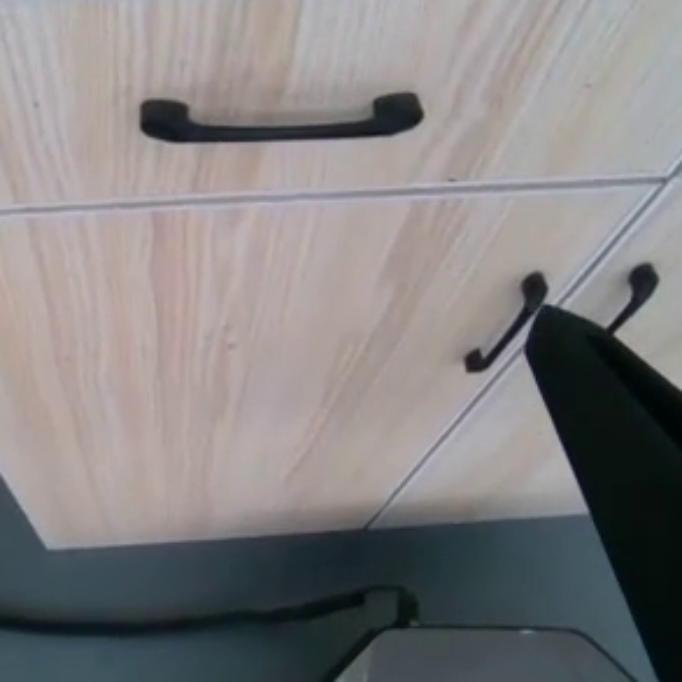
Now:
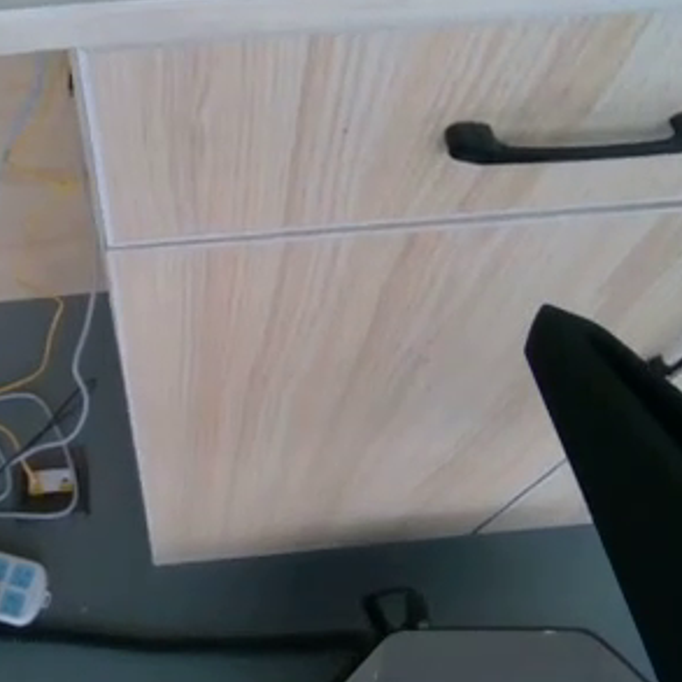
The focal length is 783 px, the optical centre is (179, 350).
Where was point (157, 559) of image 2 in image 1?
[48, 544]
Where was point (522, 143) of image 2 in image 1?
[221, 122]
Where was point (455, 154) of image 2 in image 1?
[146, 132]
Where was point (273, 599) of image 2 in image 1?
[167, 587]
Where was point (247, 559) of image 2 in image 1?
[145, 547]
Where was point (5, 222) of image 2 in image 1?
out of view
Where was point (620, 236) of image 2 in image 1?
[377, 222]
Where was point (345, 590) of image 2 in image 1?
[240, 580]
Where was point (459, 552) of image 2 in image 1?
[357, 547]
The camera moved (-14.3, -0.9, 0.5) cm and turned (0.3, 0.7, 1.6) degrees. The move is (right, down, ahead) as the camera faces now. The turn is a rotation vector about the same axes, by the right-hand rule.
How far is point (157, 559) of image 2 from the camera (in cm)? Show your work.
Same point in image 1: (48, 544)
Lens distortion: small
Corrected for the turn = (48, 544) rotated by (-0.3, -0.7, -1.6) degrees = (44, 552)
Parallax in x = 44 - 157 = -113 px
Pixels from centre = 44 - 179 = -135 px
Depth = (focal length * move right - pixels from centre * move ahead) / parallax = (783 * (-14.3) - (-135) * 0.5) / (-113) = (-11196.9 - (-67.5)) / (-113) = -11129.4 / (-113) = 98.5 cm
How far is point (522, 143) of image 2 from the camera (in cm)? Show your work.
Same point in image 1: (221, 122)
Lens distortion: small
Corrected for the turn = (221, 122) rotated by (-0.3, -0.7, -1.6) degrees = (205, 126)
Parallax in x = 205 - 522 = -317 px
Pixels from centre = 205 - 179 = 26 px
Depth = (focal length * move right - pixels from centre * move ahead) / parallax = (783 * (-14.3) - 26 * 0.5) / (-317) = (-11196.9 - 13) / (-317) = -11209.9 / (-317) = 35.4 cm
